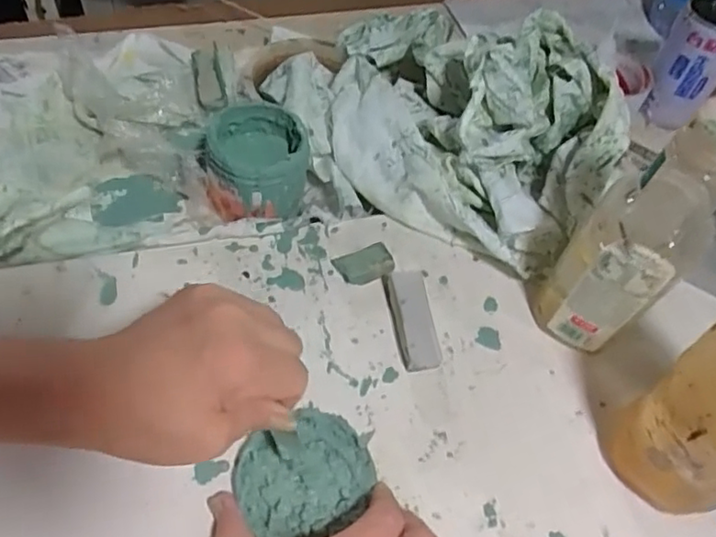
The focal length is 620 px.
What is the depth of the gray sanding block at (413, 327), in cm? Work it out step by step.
Endpoints: (399, 271), (424, 370)
Real size ≈ 7.3 cm
Size in the image = √((424 - 399)² + (370 - 271)²) = 102 px
Distance from the camera = focal length × real size / size in the image = 620 × 7.3 / 102 = 44.4 cm
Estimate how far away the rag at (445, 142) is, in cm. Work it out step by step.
Endpoints: (265, 96), (623, 96)
Real size ≈ 30.3 cm
Size in the image = 623 - 265 = 358 px
Distance from the camera = focal length × real size / size in the image = 620 × 30.3 / 358 = 52.5 cm
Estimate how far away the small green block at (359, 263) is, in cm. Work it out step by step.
Endpoints: (340, 275), (391, 255)
Real size ≈ 4.2 cm
Size in the image = √((391 - 340)² + (275 - 255)²) = 55 px
Distance from the camera = focal length × real size / size in the image = 620 × 4.2 / 55 = 47.3 cm
